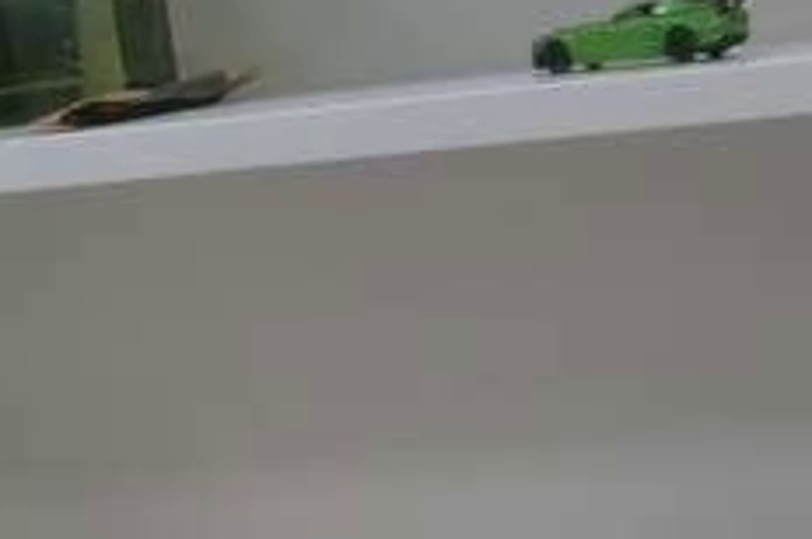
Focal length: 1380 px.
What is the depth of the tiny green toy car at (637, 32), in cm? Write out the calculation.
Real size ≈ 7.7 cm
Edge pixels: (538, 43), (747, 20)
Size in the image = √((747 − 538)² + (43 − 20)²) = 210 px
Distance = focal length × real size / size in the image = 1380 × 7.7 / 210 = 50.6 cm
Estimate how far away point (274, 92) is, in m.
0.707
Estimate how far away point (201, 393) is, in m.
0.747
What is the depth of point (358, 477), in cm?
74.5
